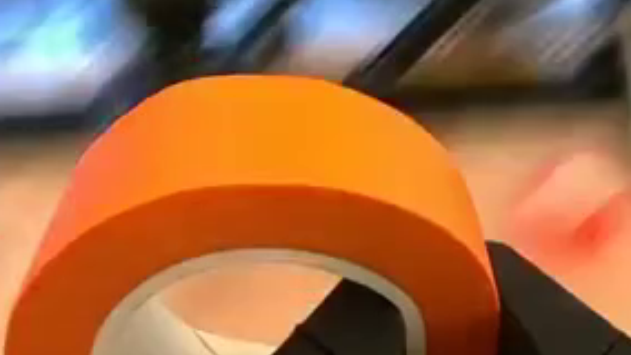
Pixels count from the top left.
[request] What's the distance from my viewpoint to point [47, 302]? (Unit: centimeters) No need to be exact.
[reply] 8 cm.
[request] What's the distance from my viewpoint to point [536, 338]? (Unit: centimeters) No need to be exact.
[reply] 7 cm.
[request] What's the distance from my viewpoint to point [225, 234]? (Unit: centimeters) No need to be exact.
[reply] 8 cm.
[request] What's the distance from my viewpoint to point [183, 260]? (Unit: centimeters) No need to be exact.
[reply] 8 cm.
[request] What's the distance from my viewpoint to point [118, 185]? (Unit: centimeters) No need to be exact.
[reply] 8 cm.
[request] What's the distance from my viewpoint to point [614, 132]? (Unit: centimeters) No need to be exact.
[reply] 59 cm.
